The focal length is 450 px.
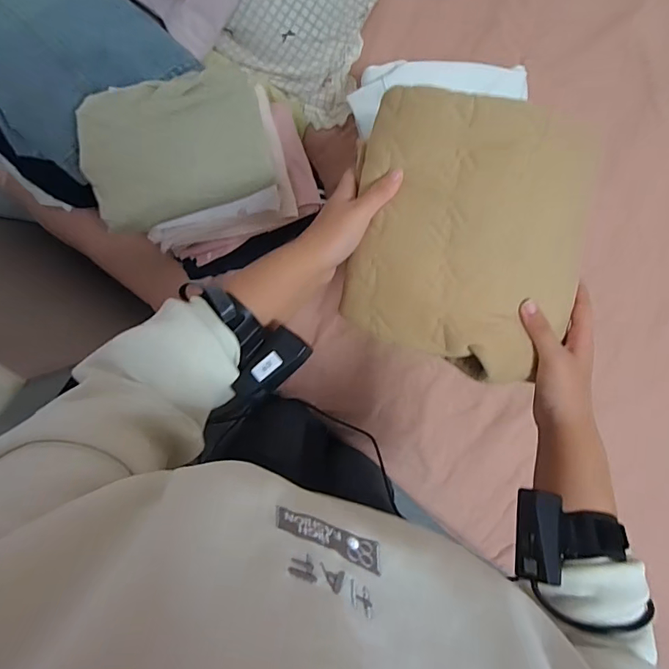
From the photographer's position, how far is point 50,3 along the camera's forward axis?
609mm

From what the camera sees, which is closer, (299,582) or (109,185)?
(299,582)

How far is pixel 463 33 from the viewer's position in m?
0.710

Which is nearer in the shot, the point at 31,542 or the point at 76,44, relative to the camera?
the point at 31,542

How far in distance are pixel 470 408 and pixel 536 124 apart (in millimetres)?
519

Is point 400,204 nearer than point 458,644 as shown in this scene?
No

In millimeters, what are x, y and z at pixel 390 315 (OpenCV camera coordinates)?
(52, -17, 415)

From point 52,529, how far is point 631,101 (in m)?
0.915

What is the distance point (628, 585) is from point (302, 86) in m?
0.771

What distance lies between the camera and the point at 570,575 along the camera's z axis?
358 millimetres

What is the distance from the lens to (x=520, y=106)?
389 millimetres

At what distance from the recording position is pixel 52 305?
1.095 m

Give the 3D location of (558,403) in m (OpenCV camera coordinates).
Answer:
(0.202, 0.062, 0.407)

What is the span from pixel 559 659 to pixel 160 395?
295 millimetres

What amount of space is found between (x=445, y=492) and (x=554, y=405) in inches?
19.10

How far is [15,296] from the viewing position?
1009mm

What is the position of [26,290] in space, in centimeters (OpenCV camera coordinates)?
(-70.4, -10.0, 103.0)

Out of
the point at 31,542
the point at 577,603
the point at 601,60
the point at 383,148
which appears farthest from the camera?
the point at 601,60

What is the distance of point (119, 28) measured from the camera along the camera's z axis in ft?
2.090

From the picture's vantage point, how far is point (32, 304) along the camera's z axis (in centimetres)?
104.7

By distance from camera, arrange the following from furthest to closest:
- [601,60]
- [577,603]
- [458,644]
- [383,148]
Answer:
[601,60]
[383,148]
[577,603]
[458,644]

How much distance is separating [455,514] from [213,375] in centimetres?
64.8

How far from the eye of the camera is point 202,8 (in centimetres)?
64.0
